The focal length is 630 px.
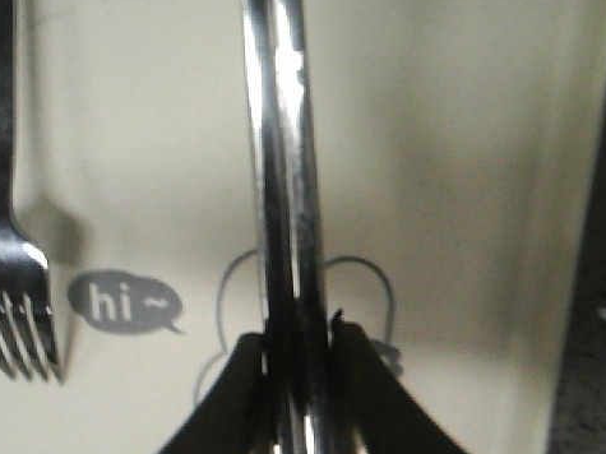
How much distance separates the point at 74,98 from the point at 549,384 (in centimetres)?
15.0

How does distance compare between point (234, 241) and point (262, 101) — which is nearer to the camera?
point (262, 101)

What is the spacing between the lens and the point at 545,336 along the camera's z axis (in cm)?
17.2

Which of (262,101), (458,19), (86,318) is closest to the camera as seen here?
(262,101)

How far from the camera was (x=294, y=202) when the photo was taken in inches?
4.08

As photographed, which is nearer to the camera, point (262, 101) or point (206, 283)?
point (262, 101)

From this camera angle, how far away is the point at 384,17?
15.9 cm

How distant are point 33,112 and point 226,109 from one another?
0.053 m

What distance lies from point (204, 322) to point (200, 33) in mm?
79

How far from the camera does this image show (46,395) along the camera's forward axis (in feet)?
0.609

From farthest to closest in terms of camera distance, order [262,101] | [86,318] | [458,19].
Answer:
[86,318] → [458,19] → [262,101]

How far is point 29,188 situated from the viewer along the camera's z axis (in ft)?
0.571

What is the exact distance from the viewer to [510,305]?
16.9 centimetres

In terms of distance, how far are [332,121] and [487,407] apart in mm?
89

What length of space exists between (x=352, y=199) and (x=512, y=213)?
0.135ft

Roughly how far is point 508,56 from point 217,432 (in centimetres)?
12.1

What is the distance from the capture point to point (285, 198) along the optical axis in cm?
10.4

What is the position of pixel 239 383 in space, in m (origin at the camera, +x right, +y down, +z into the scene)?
(-0.009, 0.023, 0.093)

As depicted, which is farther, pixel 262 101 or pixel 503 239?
pixel 503 239

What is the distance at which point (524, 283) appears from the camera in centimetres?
16.8

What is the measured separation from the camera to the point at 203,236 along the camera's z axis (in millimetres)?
173

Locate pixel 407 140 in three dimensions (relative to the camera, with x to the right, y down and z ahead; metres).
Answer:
(0.027, -0.022, 0.164)

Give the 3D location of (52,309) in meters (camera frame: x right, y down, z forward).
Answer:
(-0.072, 0.024, 0.180)
